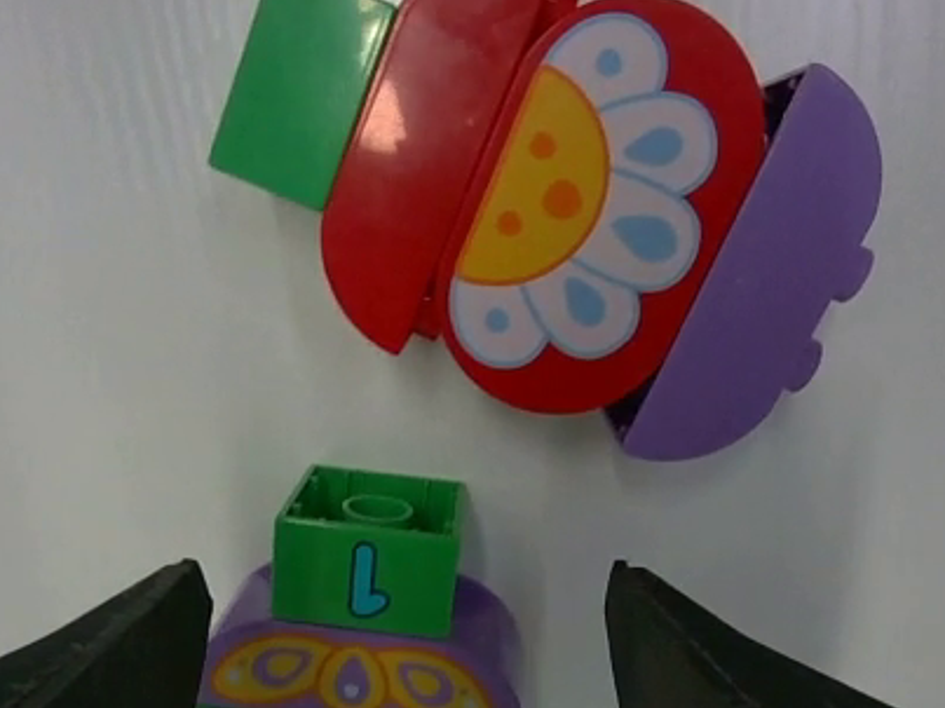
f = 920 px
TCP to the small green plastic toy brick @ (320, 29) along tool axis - 53 millimeters
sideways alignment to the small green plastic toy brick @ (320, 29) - 11 millimeters left
